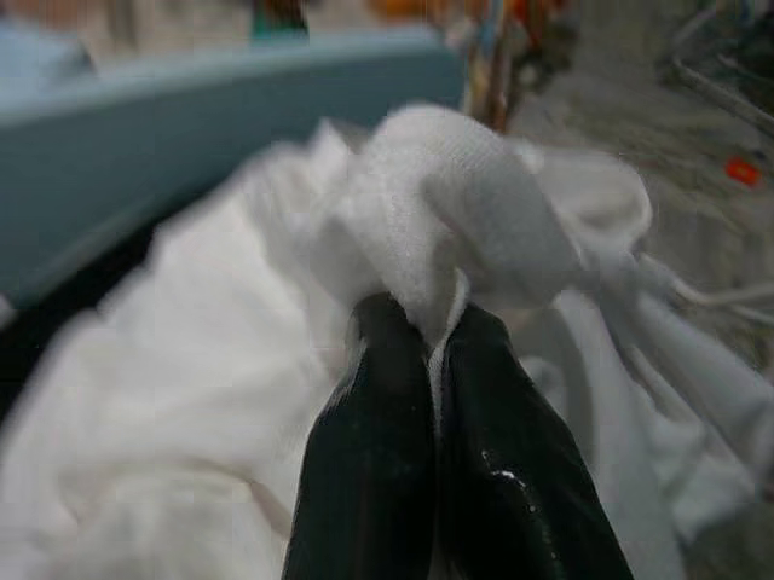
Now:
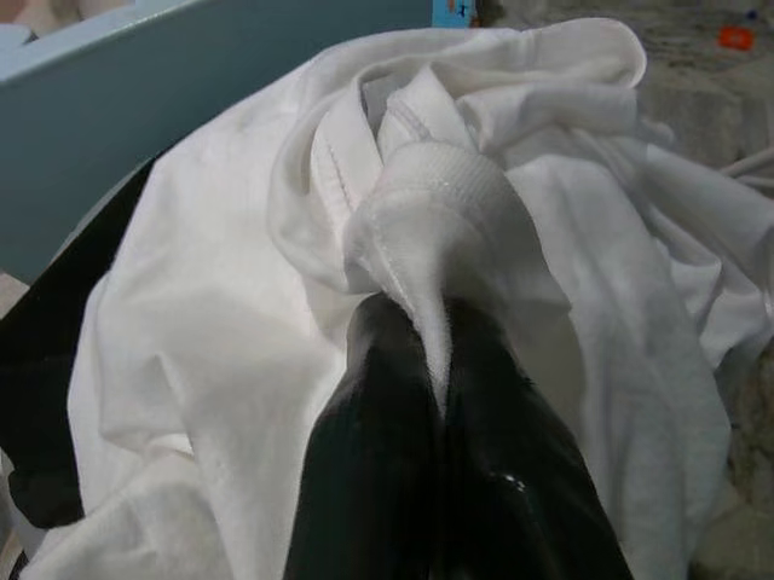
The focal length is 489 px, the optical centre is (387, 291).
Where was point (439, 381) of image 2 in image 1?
moved
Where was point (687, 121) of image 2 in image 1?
[690, 242]
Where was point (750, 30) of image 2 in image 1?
[755, 167]
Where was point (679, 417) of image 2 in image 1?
out of view
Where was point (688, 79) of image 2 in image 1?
[695, 202]
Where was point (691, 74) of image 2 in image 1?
[698, 198]
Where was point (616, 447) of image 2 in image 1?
out of view
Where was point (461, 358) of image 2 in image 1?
on the gripper
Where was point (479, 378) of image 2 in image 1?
on the gripper
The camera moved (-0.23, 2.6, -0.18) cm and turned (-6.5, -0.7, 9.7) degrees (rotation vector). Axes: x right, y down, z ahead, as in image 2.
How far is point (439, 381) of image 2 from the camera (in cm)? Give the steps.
Same point in image 1: it moved, so can't triangulate
Depth by eye ≈ 6.8 cm
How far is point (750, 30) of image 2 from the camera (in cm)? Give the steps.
Same point in image 1: (755, 167)
Lens distortion: too large to triangulate
Depth by eye ≈ 107.5 cm
